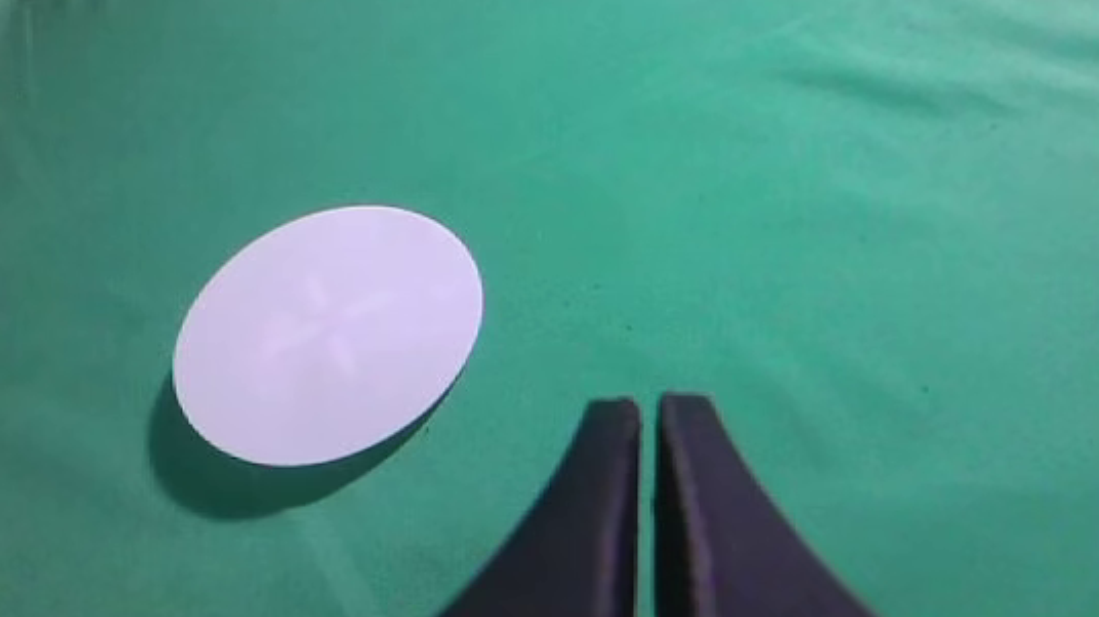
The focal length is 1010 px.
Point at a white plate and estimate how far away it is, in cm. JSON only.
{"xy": [331, 335], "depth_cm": 38.8}
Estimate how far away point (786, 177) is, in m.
0.39
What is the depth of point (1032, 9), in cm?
41.4
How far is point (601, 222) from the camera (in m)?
0.40
